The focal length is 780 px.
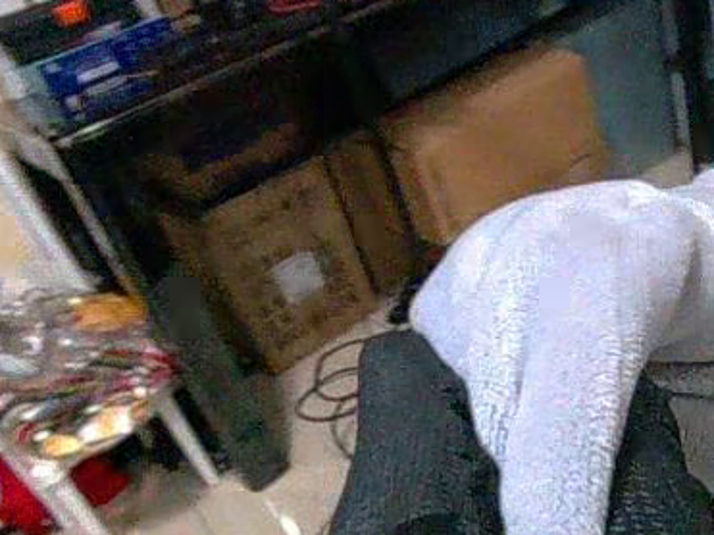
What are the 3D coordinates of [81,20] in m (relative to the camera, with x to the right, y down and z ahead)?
(-0.482, -0.436, 1.467)

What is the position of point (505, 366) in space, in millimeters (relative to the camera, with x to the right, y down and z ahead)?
(13, 9, 68)

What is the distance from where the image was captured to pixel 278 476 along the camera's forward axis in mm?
1389

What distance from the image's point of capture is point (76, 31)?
1.465 metres

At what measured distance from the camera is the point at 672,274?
0.075 metres

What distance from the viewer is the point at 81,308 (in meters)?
1.334

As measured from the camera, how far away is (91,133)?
1.126 metres

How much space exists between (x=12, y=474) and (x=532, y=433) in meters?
1.557

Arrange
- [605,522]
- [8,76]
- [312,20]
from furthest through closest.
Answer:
[8,76] → [312,20] → [605,522]

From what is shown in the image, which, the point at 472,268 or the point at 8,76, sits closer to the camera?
the point at 472,268

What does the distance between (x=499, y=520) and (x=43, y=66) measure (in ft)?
4.869

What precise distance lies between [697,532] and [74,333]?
1.261 m

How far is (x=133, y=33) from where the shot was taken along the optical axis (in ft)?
4.735

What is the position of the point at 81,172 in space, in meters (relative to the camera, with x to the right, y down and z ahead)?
(-0.379, -0.131, 1.146)

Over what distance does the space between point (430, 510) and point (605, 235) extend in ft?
0.108

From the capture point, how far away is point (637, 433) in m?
0.067

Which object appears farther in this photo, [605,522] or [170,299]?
[170,299]

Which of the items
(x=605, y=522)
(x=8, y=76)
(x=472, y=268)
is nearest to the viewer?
(x=605, y=522)

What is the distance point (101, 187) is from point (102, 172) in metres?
0.023

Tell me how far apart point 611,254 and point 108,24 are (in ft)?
5.072

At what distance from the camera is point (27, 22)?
1.440m

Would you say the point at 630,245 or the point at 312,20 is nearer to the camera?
the point at 630,245

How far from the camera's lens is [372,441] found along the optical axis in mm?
72
